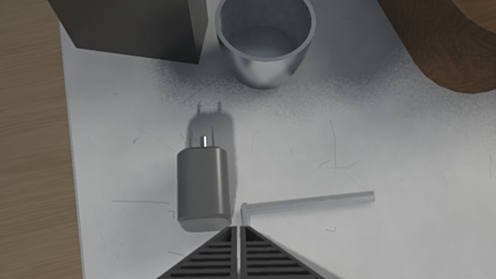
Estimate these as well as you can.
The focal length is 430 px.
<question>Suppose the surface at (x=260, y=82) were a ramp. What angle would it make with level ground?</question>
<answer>78°</answer>
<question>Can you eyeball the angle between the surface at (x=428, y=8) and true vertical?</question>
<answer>0°</answer>
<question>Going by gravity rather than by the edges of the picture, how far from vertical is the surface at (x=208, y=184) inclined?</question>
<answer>88°</answer>
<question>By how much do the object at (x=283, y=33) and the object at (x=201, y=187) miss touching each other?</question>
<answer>4.0 centimeters</answer>
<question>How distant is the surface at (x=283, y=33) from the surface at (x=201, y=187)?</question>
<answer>13.0 centimeters</answer>
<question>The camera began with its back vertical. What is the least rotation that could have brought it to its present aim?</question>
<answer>66°</answer>
